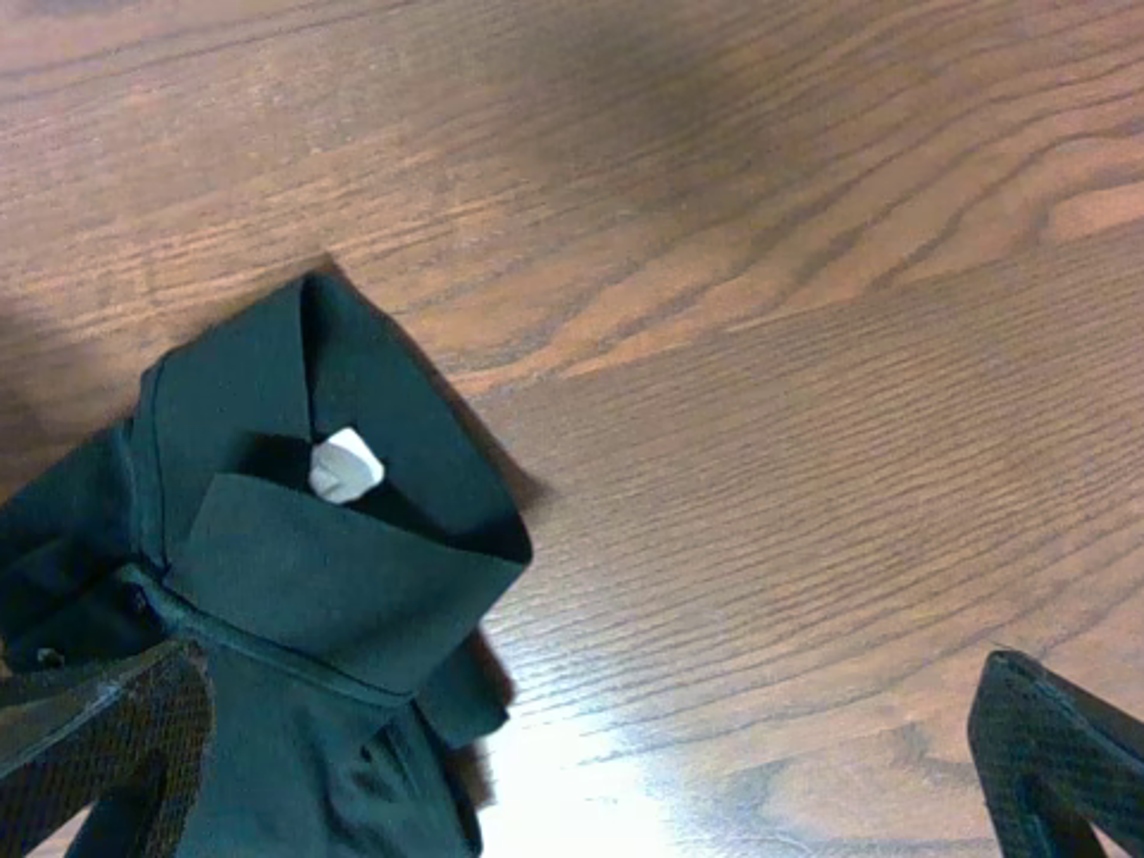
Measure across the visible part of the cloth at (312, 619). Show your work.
Real span: about 18.5 cm
Endpoints: (128, 417), (444, 764)
Span in pixels = sqrt((444 - 128)^2 + (764 - 417)^2) = 469 px
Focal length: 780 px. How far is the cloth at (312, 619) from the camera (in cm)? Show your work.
Distance from the camera = focal length * real span / span in pixels = 780 * 18.5 / 469 = 30.8 cm
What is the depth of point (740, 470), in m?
0.334
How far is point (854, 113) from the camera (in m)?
0.345
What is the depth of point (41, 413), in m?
0.347
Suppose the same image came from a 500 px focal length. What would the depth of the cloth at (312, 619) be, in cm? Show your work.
Distance from the camera = focal length * real span / span in pixels = 500 * 18.5 / 469 = 19.7 cm
